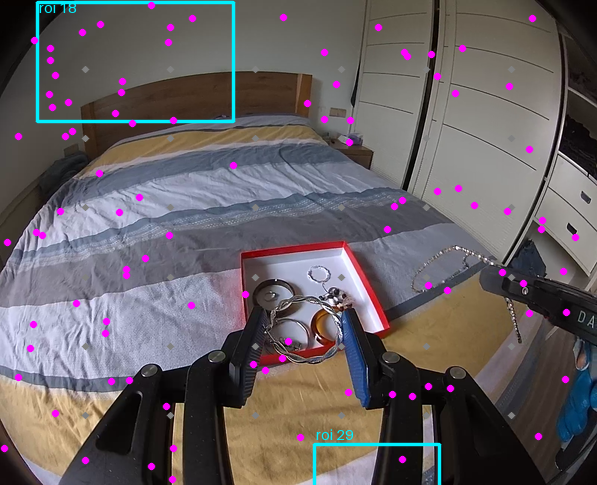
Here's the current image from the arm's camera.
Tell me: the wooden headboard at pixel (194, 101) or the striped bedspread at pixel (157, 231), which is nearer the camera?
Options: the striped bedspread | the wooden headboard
the striped bedspread
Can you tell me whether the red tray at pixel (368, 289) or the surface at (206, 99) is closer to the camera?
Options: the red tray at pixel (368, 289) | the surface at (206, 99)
the red tray at pixel (368, 289)
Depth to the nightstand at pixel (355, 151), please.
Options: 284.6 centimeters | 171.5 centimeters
171.5 centimeters
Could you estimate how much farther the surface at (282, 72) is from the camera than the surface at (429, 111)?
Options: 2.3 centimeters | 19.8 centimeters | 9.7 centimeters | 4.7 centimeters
19.8 centimeters
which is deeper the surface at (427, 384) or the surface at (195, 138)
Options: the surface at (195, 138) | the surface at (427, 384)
the surface at (195, 138)
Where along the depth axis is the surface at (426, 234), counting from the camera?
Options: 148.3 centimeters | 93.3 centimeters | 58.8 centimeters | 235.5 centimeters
58.8 centimeters
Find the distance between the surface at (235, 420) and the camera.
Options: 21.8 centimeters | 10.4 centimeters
21.8 centimeters
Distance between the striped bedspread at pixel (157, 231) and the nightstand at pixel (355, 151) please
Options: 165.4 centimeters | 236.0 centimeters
165.4 centimeters
